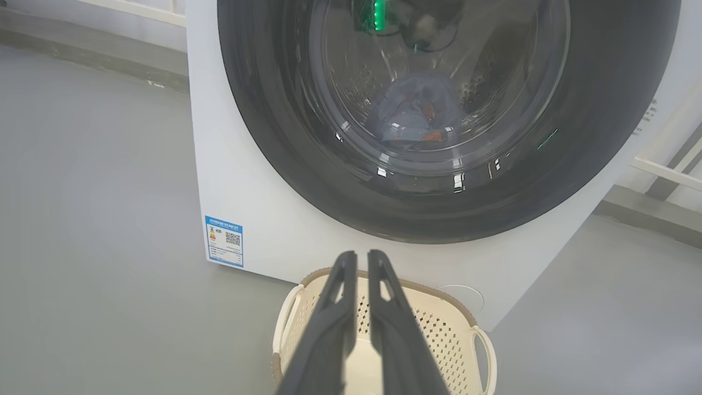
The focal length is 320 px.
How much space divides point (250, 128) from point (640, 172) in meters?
1.776

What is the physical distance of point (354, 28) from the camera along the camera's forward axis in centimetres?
38.4

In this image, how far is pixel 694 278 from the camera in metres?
1.009

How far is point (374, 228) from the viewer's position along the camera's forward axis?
1.532 feet

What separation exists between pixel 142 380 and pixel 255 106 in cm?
41.9

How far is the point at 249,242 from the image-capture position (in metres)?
0.577

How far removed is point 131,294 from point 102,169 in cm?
43.0

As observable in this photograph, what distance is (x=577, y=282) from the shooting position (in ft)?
2.768

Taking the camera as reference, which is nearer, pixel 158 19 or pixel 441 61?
pixel 441 61

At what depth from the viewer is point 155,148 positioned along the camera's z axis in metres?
0.941

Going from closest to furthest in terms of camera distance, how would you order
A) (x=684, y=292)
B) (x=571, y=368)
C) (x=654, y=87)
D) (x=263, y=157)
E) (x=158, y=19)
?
(x=654, y=87) < (x=263, y=157) < (x=571, y=368) < (x=684, y=292) < (x=158, y=19)

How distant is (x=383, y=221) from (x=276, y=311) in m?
0.284

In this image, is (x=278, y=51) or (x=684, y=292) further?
(x=684, y=292)

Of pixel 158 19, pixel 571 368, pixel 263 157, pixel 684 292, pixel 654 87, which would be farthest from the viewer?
pixel 158 19

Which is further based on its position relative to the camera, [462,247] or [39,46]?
[39,46]

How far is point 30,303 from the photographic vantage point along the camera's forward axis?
1.657 feet

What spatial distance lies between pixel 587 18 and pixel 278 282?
0.617 m

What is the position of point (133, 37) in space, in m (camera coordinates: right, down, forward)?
(-0.836, -0.615, 1.291)

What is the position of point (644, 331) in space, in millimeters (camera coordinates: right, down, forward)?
(778, 353, 725)

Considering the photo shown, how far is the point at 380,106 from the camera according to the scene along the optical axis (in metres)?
0.427

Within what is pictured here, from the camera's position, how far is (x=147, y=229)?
0.689 metres

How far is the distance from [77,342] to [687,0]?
0.888 meters

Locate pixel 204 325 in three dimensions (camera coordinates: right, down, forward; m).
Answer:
(-0.246, 0.218, 0.531)
